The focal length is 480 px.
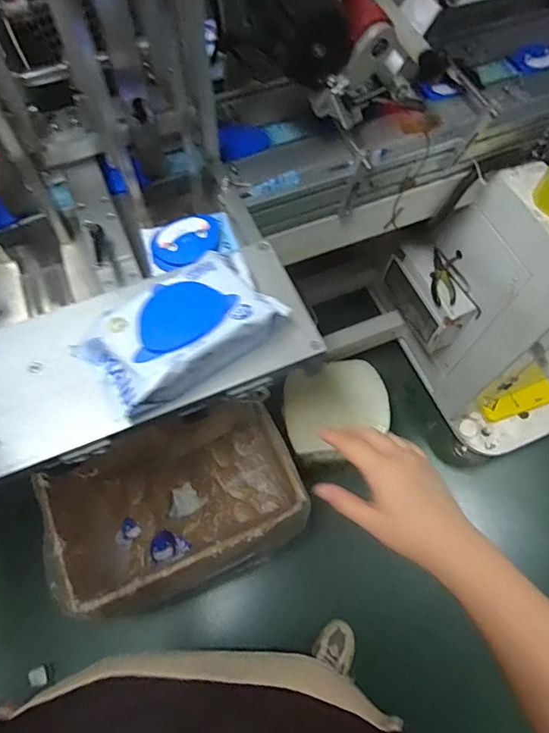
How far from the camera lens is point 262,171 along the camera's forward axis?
0.76 meters

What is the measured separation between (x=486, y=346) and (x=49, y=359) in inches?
37.56

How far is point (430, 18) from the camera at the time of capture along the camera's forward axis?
683 mm

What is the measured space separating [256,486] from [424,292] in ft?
2.37

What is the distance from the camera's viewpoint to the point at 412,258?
3.732ft

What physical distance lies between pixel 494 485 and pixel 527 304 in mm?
761

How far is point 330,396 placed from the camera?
1351 millimetres

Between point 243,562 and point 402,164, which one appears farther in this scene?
point 243,562

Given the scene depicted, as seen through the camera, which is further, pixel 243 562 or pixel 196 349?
pixel 243 562

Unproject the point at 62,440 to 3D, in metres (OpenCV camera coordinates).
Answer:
(-0.229, 0.080, 0.521)

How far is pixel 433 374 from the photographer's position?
137.7cm

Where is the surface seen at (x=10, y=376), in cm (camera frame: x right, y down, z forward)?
(-29.9, 1.1, 54.6)

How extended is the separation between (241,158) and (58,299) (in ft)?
1.18

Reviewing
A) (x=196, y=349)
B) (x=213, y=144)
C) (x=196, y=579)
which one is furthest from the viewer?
(x=196, y=579)

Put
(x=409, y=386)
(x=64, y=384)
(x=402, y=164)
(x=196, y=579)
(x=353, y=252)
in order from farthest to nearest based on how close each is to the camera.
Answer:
1. (x=409, y=386)
2. (x=353, y=252)
3. (x=196, y=579)
4. (x=402, y=164)
5. (x=64, y=384)

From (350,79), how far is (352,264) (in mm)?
780

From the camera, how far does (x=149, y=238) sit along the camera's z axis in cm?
65.2

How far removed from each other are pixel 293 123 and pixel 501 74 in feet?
1.31

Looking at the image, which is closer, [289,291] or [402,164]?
[289,291]

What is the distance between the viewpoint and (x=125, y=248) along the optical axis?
632mm

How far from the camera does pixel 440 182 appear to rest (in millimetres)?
873

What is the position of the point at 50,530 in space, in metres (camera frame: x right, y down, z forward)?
(-0.473, 0.347, 1.019)

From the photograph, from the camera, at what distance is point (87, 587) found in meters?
1.02
